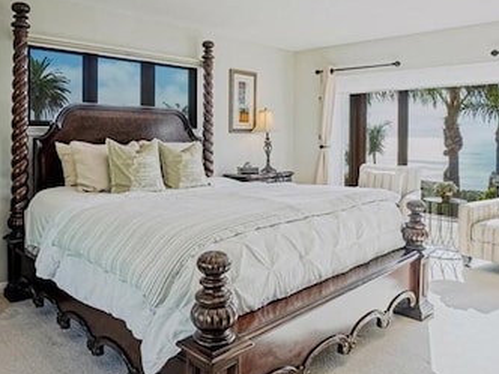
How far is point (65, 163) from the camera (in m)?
3.59
